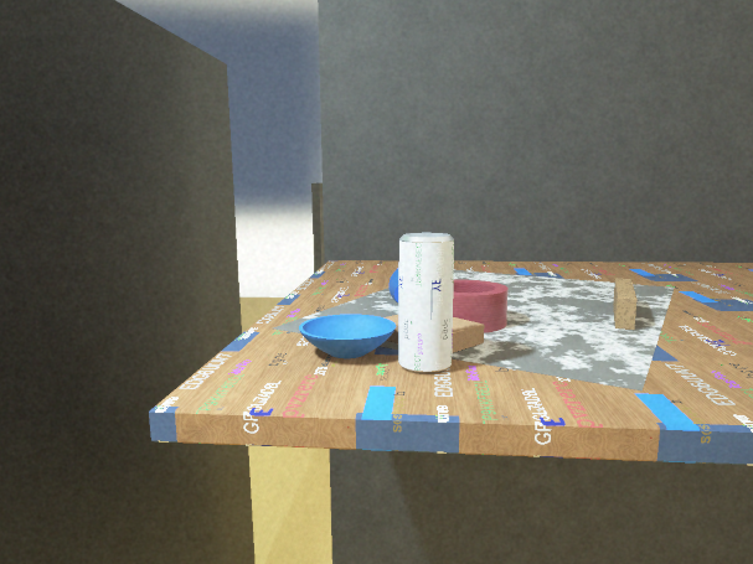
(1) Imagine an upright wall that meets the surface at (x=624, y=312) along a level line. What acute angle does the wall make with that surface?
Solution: Approx. 0°.
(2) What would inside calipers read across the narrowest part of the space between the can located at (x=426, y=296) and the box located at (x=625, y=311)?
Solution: Approx. 26.0 cm.
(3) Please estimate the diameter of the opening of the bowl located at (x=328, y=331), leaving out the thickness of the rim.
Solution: Approx. 9.7 cm.
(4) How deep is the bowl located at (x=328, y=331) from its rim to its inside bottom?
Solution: Approx. 2.5 cm.
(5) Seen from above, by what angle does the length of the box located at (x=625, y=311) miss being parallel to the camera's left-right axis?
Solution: Approx. 68°.
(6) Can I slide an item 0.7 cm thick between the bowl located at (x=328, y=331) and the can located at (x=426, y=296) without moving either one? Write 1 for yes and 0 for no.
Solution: 1
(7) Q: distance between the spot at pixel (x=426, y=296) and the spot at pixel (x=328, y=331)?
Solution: Approx. 15.7 cm.
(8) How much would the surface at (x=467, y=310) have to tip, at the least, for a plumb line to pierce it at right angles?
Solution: Approx. 90°.
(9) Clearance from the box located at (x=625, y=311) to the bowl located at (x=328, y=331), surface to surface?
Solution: Approx. 29.1 cm.
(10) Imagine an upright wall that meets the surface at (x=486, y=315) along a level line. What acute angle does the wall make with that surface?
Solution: Approx. 0°.
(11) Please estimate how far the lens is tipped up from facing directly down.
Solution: Approx. 80°.
